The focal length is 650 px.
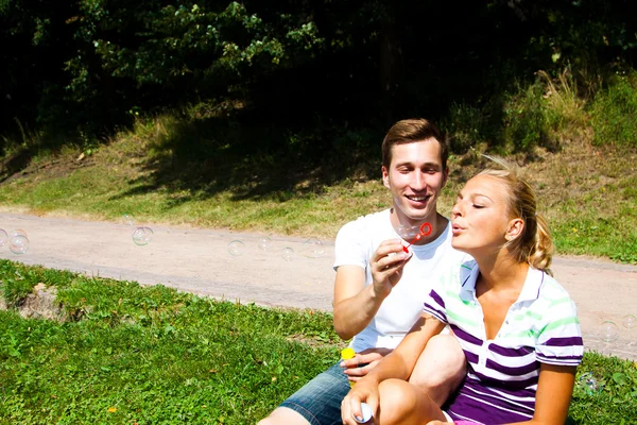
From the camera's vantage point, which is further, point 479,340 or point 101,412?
point 101,412

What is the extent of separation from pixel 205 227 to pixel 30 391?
5.59 m

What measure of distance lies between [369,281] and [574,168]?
746 centimetres

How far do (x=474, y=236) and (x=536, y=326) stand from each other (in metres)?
0.40

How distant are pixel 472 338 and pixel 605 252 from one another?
487 centimetres

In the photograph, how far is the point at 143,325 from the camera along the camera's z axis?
5.09m

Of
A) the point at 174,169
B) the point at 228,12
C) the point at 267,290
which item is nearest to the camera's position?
the point at 267,290

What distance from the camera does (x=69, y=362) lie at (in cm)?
437

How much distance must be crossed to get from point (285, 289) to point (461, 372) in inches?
142

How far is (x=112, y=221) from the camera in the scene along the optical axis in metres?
10.7

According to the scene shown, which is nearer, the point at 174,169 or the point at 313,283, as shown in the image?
the point at 313,283

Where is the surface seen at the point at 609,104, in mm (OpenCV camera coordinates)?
(4540, -1679, 10203)

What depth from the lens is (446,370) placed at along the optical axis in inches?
100

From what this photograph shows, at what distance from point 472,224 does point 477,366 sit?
55cm

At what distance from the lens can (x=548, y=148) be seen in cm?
1016

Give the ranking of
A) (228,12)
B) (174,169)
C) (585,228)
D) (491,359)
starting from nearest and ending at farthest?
(491,359) → (585,228) → (228,12) → (174,169)

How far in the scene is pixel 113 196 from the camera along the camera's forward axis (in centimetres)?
1289

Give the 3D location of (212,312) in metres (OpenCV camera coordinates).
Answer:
(-0.84, 0.80, 5.20)

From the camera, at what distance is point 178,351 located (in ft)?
14.3

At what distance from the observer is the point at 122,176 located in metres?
14.7

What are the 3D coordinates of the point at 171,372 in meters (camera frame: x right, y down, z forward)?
(-0.92, 0.99, 4.08)

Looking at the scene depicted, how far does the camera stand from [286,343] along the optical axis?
14.7 ft

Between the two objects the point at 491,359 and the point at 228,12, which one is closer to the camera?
the point at 491,359
